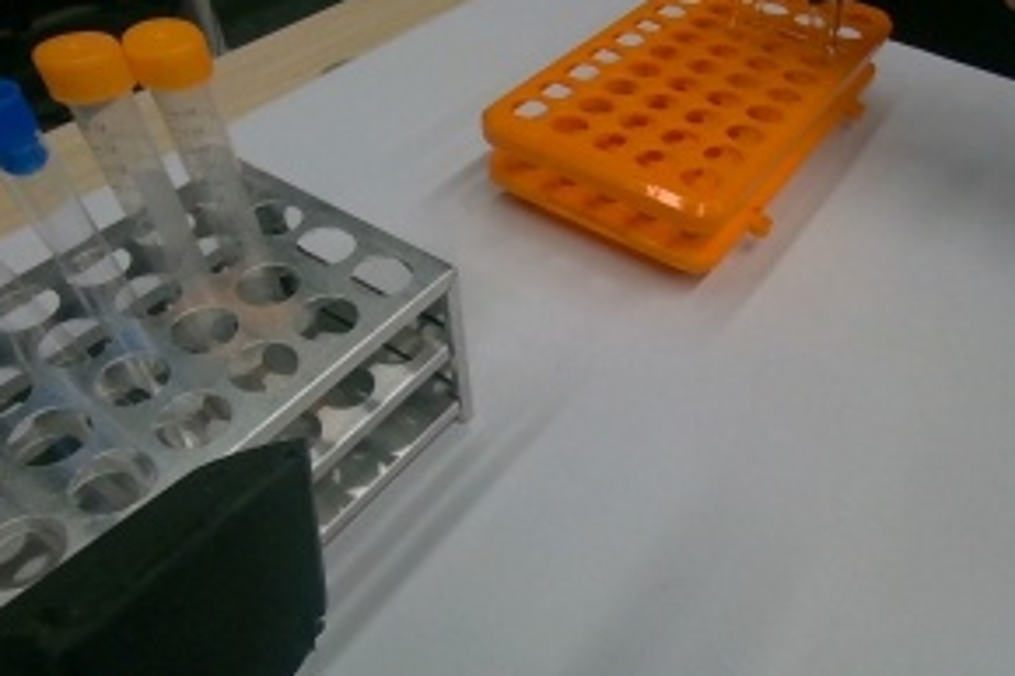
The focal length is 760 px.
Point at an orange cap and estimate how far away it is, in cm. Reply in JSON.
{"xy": [82, 64], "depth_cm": 19.7}
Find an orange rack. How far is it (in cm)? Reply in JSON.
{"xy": [652, 138], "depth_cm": 34.1}
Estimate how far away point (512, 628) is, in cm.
24.5
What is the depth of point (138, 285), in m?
0.224
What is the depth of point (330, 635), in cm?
23.8
